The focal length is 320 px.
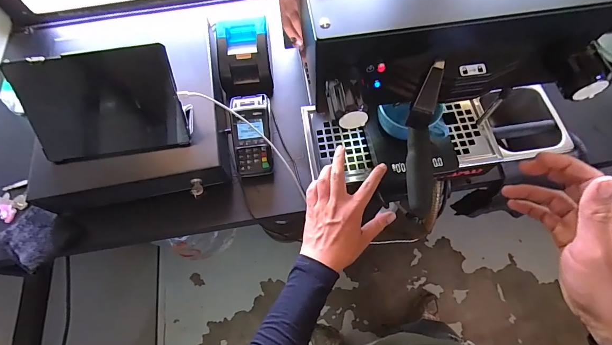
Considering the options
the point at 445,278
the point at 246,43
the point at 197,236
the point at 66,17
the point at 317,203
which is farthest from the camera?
the point at 445,278

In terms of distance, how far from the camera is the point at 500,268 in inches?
55.17

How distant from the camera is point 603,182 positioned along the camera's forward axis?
0.857 feet

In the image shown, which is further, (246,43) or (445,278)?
(445,278)

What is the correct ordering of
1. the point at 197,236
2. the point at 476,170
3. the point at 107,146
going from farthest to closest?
the point at 197,236 > the point at 107,146 > the point at 476,170

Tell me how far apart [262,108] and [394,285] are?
1135mm

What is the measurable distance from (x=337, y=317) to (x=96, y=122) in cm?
122.5

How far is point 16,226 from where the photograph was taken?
23.42 inches

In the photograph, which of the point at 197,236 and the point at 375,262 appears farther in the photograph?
the point at 375,262

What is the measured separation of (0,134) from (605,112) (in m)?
1.33

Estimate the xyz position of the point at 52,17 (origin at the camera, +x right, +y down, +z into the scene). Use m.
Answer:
(-0.714, -0.436, 0.885)

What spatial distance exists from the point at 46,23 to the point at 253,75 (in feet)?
2.15

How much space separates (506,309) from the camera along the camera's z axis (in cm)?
137.3

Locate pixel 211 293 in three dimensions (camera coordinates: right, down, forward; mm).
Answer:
(-437, 558, 1450)

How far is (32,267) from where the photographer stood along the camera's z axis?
0.57m

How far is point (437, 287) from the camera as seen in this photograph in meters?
1.42

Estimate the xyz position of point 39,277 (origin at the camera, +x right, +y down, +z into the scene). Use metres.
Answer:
(-0.676, 0.265, 0.788)

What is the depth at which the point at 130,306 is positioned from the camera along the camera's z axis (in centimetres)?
120.8

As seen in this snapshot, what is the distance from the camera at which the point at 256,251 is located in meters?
1.49

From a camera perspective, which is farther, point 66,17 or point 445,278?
point 445,278

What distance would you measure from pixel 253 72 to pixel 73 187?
41.5cm

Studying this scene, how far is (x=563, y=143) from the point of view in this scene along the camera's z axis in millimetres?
638

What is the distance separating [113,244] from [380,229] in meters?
0.54
